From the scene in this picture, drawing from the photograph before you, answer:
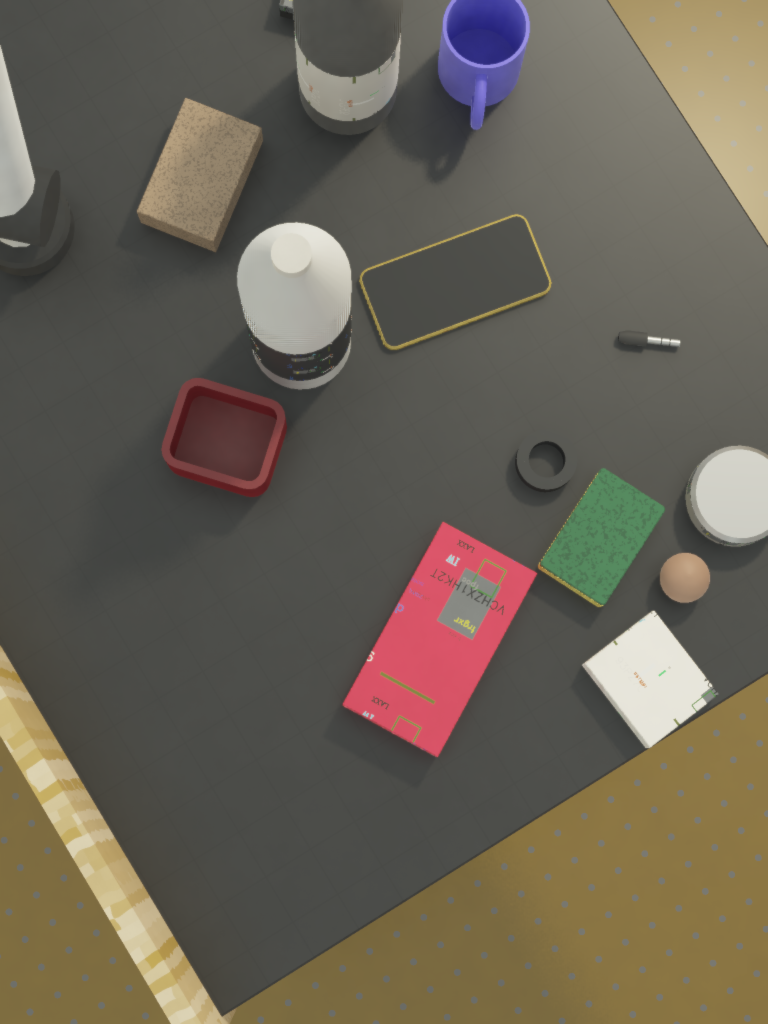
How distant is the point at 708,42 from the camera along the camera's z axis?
9.136 ft

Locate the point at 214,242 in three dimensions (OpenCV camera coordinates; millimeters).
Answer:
(-148, -235, 1801)

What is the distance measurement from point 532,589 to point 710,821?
96.5cm

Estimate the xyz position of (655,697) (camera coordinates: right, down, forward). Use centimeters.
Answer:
(23.2, 15.8, 176.1)

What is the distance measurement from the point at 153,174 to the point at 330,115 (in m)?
0.16

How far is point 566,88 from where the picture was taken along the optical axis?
1854mm

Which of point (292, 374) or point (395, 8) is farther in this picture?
point (292, 374)

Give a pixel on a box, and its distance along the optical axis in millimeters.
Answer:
(650, 679), 1763 millimeters

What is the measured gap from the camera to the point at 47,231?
174.5 cm

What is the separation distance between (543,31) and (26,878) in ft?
4.36

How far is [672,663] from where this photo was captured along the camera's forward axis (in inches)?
69.50

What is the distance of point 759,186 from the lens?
2.76 m

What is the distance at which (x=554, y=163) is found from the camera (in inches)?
72.66

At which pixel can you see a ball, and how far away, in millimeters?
(684,577), 1759 millimeters

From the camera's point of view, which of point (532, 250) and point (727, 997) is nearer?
point (532, 250)

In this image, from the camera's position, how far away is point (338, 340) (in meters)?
1.69

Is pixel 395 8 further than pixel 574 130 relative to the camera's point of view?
No

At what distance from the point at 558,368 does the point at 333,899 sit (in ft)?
1.65

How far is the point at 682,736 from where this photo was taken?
8.757ft
